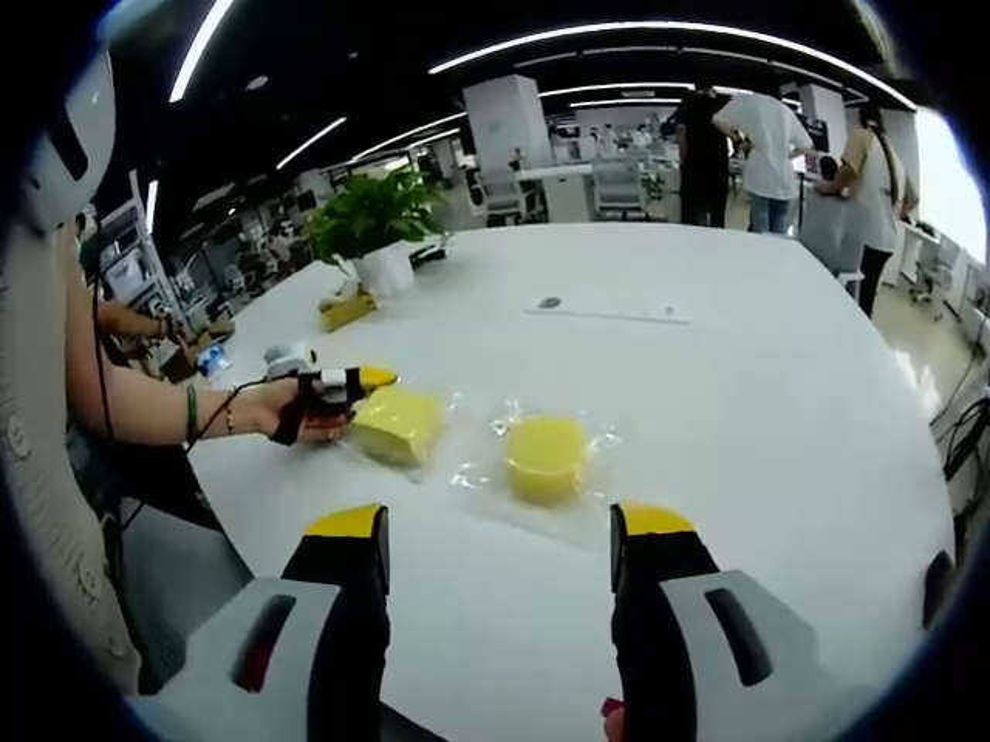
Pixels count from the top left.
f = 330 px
**If both were the same real size, which would look smaller in the photo: the yellow square silicone block at <398, 425> or the potted green plant?**
the potted green plant

**A curtain drawn across the picture starting from the left side would cover which first, the yellow round silicone block at <546, 456> or the potted green plant?**
the potted green plant

**If this photo were mirrored horizontally, would the yellow round silicone block at <546, 456> appear to the left or right of the potted green plant?**
left

**First claim: the yellow round silicone block at <546, 456> is not nearer the camera than the potted green plant. Second claim: the potted green plant is not nearer the camera than the yellow round silicone block at <546, 456>. Which is accurate, the second claim or the first claim?**
the second claim

